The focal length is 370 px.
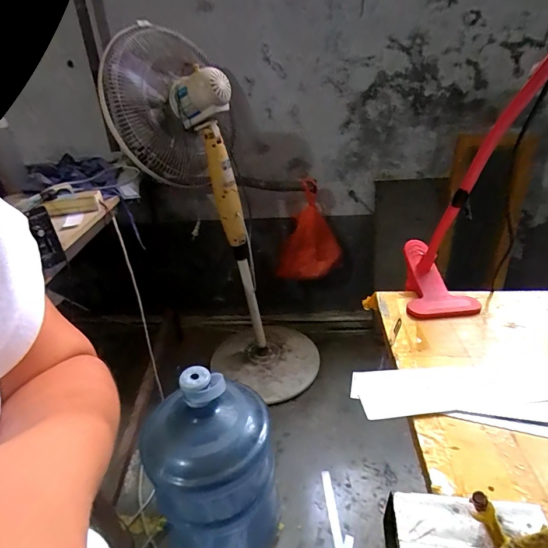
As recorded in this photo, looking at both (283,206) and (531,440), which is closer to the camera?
(531,440)

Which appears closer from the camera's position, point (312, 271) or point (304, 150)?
point (304, 150)

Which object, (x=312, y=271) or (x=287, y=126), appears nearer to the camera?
(x=287, y=126)

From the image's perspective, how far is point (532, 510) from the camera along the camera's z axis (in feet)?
0.678

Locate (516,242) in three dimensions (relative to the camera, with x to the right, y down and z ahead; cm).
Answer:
(88.3, -11.6, 134.9)

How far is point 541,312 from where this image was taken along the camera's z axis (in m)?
0.371

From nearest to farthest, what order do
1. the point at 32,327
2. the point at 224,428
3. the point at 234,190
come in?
the point at 32,327
the point at 224,428
the point at 234,190

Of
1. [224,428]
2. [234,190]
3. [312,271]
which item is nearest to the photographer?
[224,428]

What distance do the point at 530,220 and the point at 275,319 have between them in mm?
1004

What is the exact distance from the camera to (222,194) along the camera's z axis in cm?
105.7

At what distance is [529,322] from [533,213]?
3.779 ft

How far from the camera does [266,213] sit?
1.399 meters

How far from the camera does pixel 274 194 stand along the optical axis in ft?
4.418

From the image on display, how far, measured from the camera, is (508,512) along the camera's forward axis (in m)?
0.208

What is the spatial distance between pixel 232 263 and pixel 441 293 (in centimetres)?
118.9

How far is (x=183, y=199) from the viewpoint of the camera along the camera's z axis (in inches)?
54.58

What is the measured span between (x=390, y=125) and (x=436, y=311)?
103.4 cm

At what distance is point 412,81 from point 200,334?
3.959ft

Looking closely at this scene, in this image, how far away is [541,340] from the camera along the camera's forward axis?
34.0cm

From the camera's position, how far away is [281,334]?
1440 millimetres

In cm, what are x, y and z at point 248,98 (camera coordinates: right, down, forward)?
(-8.7, -60.1, 126.9)

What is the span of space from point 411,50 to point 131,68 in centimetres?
85.4

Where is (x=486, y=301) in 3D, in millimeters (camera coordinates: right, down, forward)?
(224, 29, 392)
